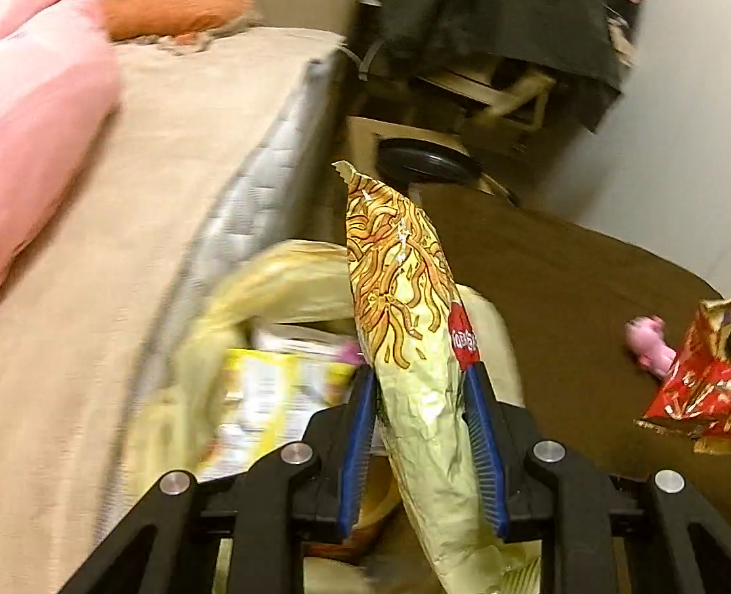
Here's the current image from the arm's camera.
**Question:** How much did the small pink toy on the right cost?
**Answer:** I can't tell its price from a photo.

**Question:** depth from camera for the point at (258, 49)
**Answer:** 28.3 inches.

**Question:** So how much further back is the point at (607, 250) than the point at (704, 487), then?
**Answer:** 8.5 inches.

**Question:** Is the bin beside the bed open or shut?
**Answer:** It's open.

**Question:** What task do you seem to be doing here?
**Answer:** I seem to be putting a snack wrapper into a bag-lined bin.

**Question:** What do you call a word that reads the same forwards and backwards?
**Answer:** A palindrome.

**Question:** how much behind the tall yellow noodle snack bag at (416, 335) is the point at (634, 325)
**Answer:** 7.6 inches.

